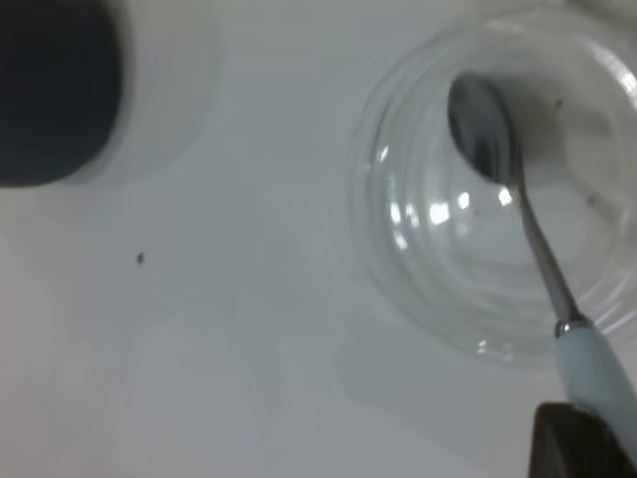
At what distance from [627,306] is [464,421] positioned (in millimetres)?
54

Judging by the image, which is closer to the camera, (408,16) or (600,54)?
(600,54)

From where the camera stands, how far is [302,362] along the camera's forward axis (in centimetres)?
24.8

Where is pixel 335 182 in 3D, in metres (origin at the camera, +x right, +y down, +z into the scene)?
(0.005, -0.017, 0.236)

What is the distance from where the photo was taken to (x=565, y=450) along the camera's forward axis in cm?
10.7

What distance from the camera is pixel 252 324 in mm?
263

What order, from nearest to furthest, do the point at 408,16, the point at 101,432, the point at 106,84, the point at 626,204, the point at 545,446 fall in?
the point at 545,446 < the point at 626,204 < the point at 408,16 < the point at 106,84 < the point at 101,432

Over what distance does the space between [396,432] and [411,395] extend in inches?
0.49

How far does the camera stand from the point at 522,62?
0.642ft

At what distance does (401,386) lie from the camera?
0.224 m

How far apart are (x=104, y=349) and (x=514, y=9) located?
21.1cm

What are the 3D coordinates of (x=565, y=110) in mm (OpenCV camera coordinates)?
(58, -31, 189)

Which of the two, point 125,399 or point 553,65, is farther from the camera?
point 125,399

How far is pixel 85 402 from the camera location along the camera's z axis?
1.091 ft

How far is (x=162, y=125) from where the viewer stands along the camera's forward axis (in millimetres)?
290

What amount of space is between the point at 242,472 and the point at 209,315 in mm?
55

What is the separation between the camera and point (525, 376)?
19.8cm

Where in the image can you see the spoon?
(593, 370)
